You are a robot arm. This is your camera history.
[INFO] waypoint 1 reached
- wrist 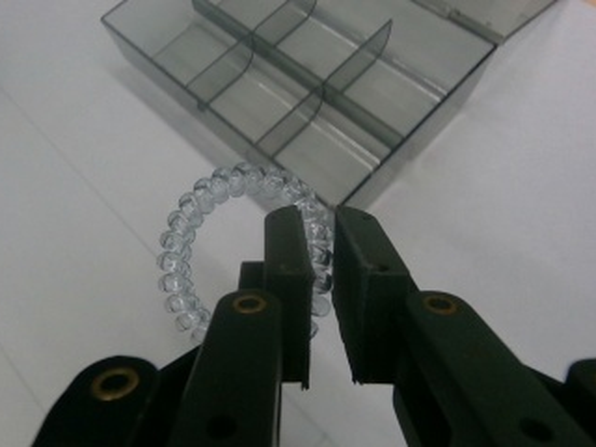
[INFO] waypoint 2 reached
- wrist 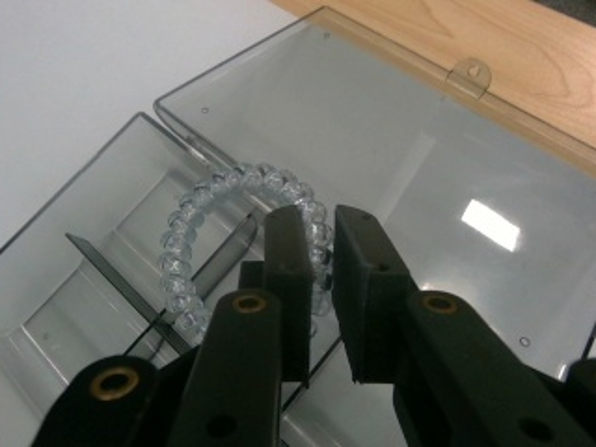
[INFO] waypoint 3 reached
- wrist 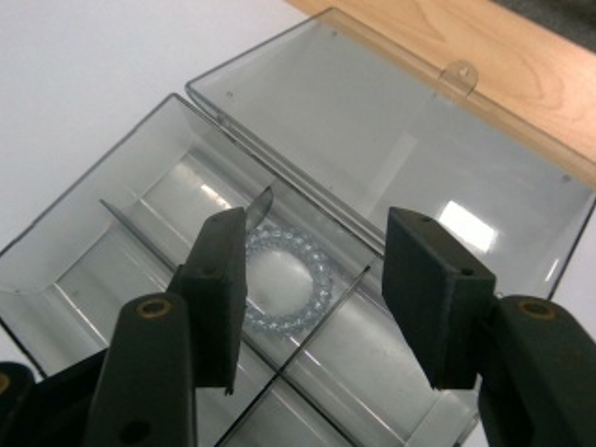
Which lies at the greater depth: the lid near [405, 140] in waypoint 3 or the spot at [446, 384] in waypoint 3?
the lid near [405, 140] in waypoint 3
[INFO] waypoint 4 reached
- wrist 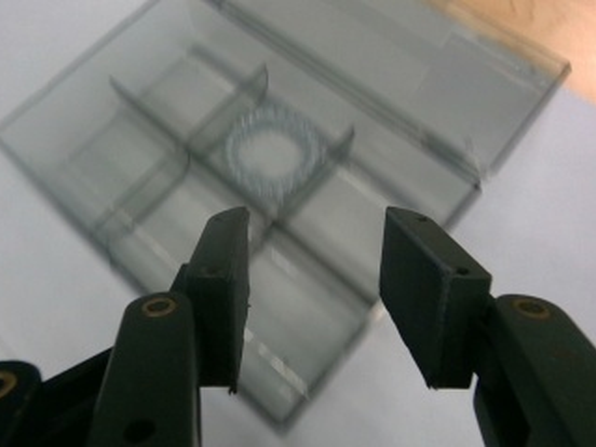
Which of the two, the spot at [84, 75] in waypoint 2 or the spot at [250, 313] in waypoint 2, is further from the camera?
the spot at [84, 75] in waypoint 2
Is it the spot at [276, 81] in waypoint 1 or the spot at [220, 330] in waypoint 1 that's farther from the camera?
the spot at [276, 81] in waypoint 1
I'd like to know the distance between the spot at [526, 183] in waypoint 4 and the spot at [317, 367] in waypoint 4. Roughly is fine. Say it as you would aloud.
one hundred forty-three millimetres
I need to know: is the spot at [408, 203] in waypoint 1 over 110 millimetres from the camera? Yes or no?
yes
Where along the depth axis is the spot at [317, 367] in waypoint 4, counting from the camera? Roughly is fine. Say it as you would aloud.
one hundred eighty-seven millimetres
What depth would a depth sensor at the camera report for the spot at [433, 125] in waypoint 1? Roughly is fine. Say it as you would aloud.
two hundred twenty millimetres
